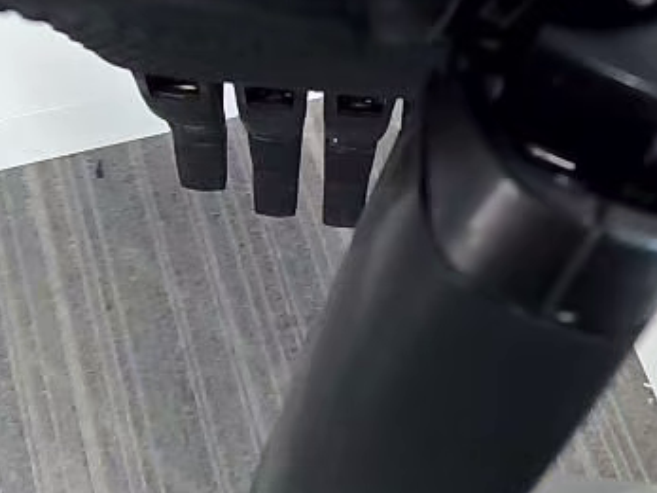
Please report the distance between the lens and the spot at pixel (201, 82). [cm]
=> Depth: 9cm.
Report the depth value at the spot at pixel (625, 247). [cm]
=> The camera is 5cm from the spot at pixel (625, 247).
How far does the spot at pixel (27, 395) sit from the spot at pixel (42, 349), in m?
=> Roughly 0.04m.
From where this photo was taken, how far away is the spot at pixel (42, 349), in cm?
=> It's about 60cm away.
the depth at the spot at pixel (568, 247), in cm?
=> Maybe 5cm.
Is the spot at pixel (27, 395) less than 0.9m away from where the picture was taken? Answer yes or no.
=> Yes
